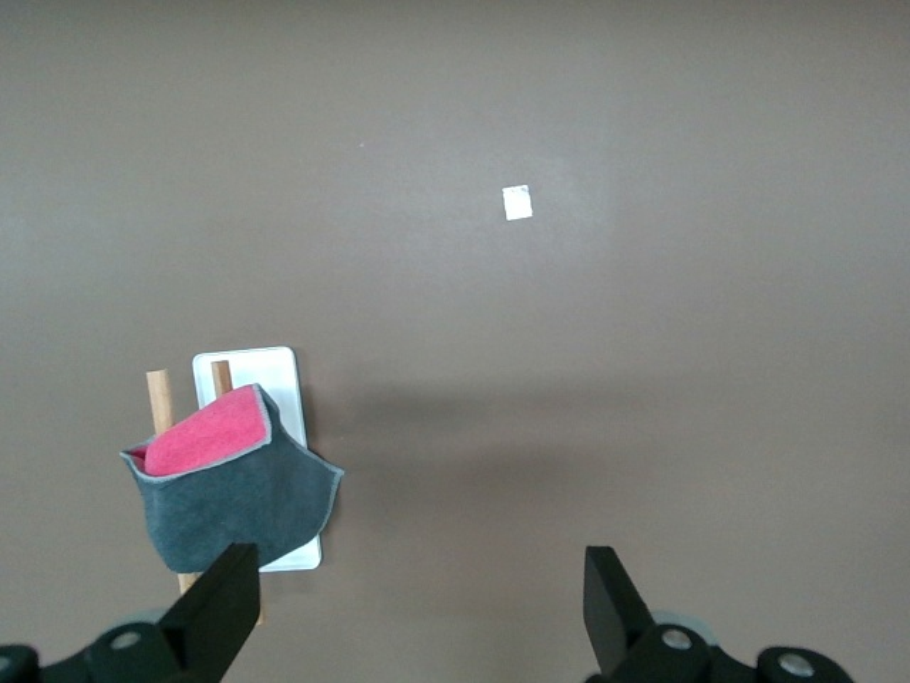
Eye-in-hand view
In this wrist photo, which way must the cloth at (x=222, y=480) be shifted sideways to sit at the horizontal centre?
right
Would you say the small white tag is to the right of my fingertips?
yes
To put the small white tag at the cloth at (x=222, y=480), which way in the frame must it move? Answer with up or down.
down
